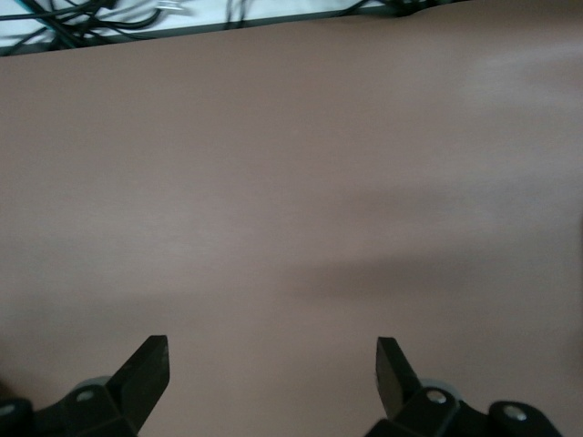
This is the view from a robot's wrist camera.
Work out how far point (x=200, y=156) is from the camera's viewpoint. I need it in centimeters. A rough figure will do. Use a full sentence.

The distance between the lens and point (x=200, y=156) is 37 centimeters.

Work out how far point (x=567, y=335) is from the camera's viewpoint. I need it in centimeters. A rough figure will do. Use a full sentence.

The distance between the lens and point (x=567, y=335) is 36 centimeters.

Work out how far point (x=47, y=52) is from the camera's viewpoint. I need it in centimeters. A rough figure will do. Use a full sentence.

The distance between the lens and point (x=47, y=52) is 37 centimeters.

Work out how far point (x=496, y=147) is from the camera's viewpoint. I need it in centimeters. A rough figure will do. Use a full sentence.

The distance between the lens and point (x=496, y=147) is 36 centimeters.

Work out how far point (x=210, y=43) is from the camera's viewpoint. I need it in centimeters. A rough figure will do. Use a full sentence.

The distance between the lens and point (x=210, y=43) is 37 centimeters.

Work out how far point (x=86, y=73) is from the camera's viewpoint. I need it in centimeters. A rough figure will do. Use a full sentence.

The distance between the lens and point (x=86, y=73) is 37 centimeters.

